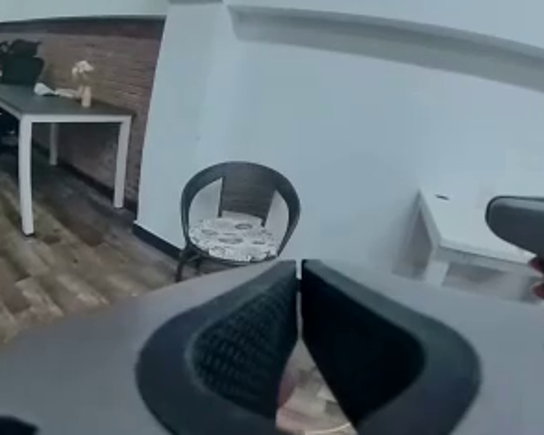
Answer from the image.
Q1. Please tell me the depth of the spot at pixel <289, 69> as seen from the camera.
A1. 127 centimetres

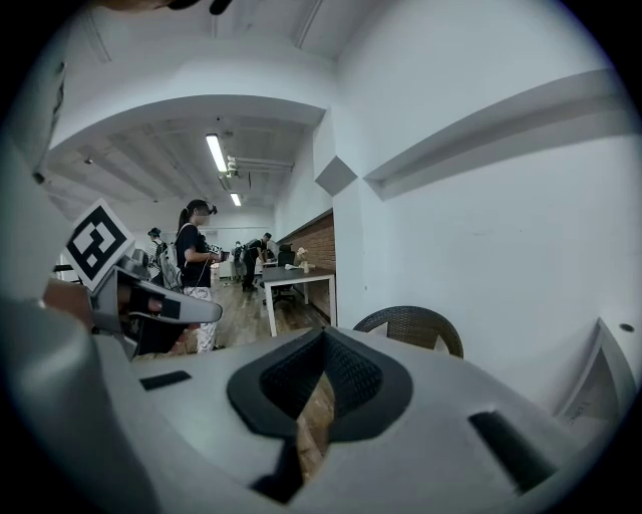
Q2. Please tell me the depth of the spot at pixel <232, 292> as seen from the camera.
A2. 367 centimetres

